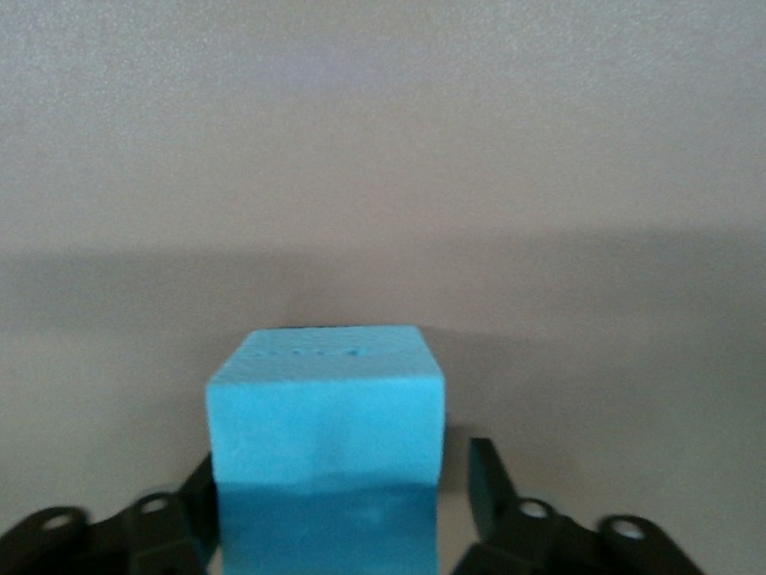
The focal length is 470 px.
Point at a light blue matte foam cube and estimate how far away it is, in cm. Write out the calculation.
Pixel: (326, 416)
Endpoints: (212, 450), (441, 450)
Span in pixels = 441 - 212 = 229 px
Real span ≈ 5.8 cm
Depth = focal length · real span / span in pixels = 470 · 5.8 / 229 = 11.9 cm
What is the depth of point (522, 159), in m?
0.153
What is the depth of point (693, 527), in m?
0.199
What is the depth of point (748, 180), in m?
0.156
